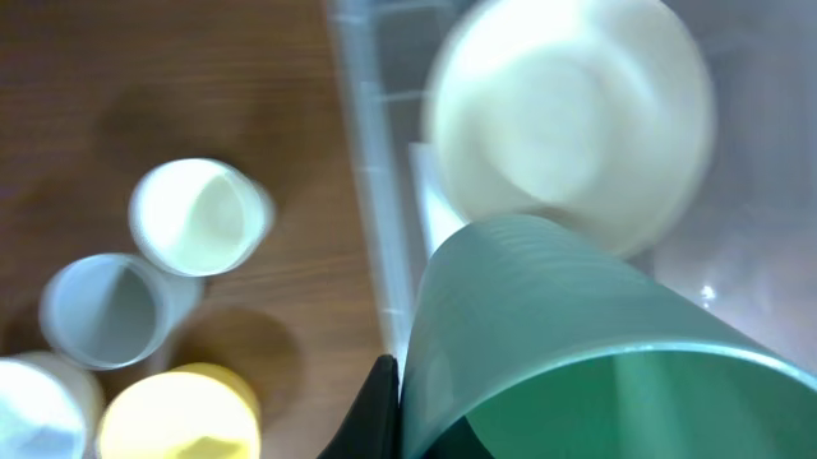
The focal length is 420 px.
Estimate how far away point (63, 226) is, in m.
0.35
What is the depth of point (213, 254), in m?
0.31
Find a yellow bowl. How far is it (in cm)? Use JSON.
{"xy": [183, 416], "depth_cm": 36.7}
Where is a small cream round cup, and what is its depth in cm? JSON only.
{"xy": [202, 211], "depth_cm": 33.7}
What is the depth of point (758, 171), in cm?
39.1
